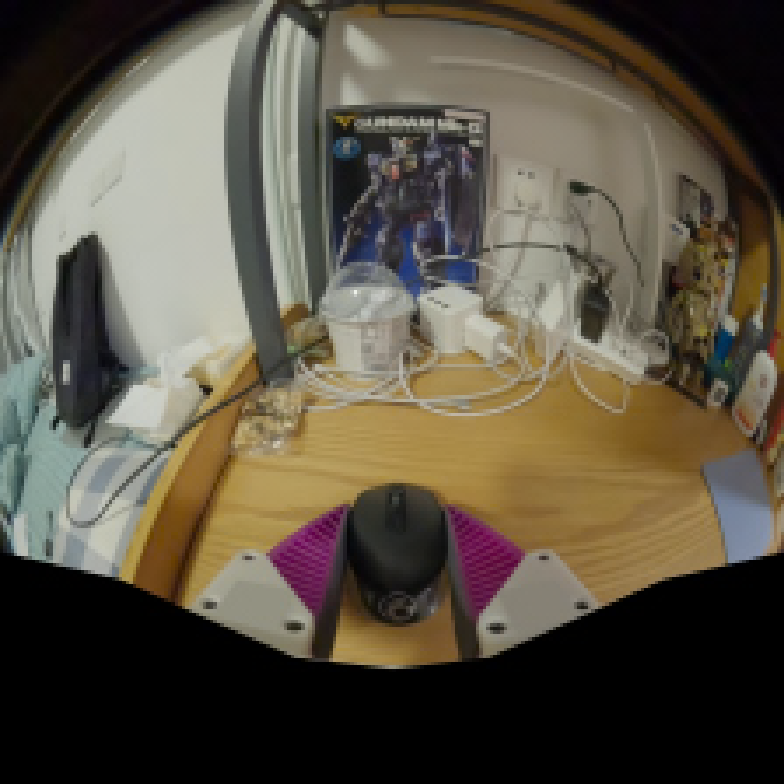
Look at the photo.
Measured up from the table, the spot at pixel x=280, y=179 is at 222mm.
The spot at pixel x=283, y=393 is 24mm above the table.
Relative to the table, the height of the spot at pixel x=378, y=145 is 247mm.
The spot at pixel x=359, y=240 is 124mm above the table.
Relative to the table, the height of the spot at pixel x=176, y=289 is 63mm.
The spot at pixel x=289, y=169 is 234mm above the table.
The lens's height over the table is 204mm.
